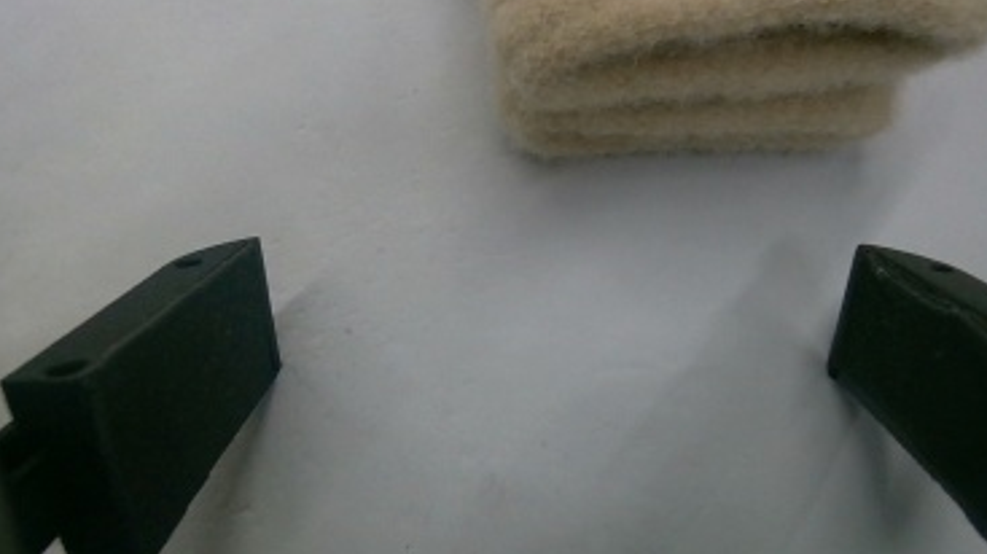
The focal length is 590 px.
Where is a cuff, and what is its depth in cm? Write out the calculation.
Pixel: (714, 49)
Edge pixels: (496, 57), (948, 57)
Span in pixels = 948 - 496 = 452 px
Physical span ~ 6.9 cm
Depth = focal length * physical span / span in pixels = 590 * 6.9 / 452 = 9.0 cm
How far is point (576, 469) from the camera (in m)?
0.091
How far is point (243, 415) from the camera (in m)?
0.081
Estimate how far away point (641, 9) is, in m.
0.082
